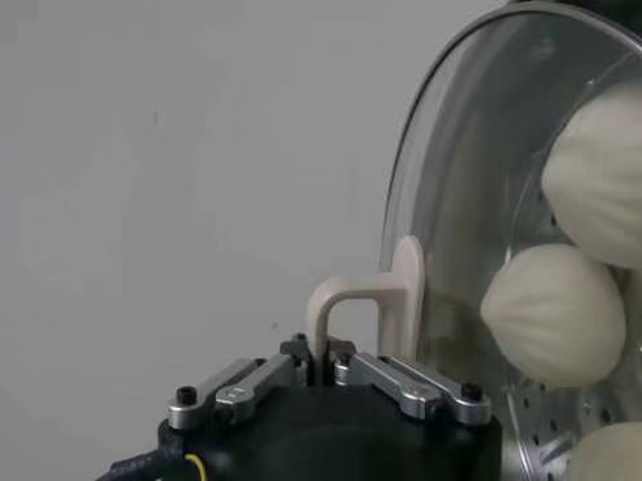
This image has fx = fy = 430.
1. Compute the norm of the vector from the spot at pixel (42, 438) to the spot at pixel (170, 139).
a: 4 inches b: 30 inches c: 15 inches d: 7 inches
c: 15 inches
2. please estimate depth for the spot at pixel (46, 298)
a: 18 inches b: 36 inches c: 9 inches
a: 18 inches
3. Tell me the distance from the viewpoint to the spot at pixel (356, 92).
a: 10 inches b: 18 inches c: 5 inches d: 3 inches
b: 18 inches
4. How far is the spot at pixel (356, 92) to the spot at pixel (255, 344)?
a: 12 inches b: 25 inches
a: 12 inches
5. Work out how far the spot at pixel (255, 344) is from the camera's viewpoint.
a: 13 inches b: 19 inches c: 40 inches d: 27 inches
b: 19 inches
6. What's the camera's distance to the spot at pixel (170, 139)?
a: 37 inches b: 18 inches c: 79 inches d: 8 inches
b: 18 inches
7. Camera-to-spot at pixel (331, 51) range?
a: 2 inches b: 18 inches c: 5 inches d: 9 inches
b: 18 inches
